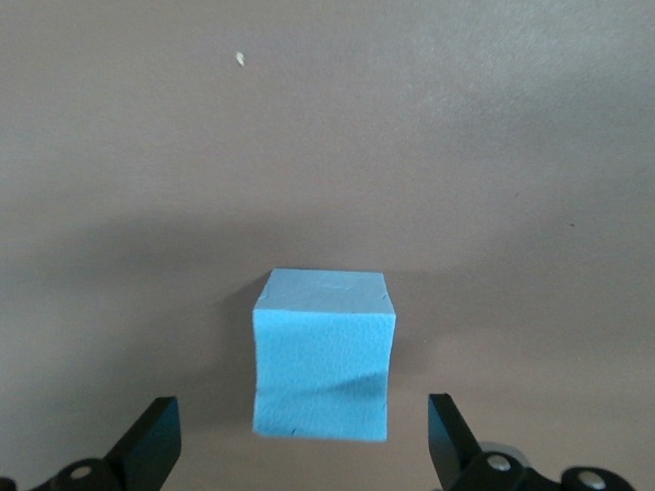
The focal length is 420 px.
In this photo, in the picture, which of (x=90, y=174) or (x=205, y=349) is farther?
(x=205, y=349)

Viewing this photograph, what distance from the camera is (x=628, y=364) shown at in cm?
23.7

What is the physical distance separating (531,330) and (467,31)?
161 millimetres

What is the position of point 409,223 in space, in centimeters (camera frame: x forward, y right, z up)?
(22.1, 4.3, 1.2)

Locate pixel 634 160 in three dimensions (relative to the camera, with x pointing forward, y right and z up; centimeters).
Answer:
(21.2, 15.7, 4.3)

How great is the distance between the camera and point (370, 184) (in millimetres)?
217

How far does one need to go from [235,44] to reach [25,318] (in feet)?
0.616

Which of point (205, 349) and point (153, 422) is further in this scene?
point (205, 349)

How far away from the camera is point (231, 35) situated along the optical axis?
0.665ft

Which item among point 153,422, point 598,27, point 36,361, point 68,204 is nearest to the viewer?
point 153,422

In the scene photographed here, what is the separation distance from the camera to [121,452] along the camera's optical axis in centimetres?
11.4

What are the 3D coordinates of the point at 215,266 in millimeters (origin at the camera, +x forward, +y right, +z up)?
(228, -60, -12)

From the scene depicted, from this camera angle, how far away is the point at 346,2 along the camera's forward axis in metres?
0.199

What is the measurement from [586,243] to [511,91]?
91 millimetres

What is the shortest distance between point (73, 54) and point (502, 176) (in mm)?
220

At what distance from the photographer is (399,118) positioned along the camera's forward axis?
210 mm

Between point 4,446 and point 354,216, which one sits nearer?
point 354,216

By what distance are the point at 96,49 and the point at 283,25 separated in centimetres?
9.1

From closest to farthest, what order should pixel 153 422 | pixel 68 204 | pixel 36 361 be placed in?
pixel 153 422, pixel 68 204, pixel 36 361

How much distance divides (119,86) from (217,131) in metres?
0.052

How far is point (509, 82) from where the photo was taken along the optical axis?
0.674 ft

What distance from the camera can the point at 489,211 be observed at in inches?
8.64

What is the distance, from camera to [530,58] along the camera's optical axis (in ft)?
0.665
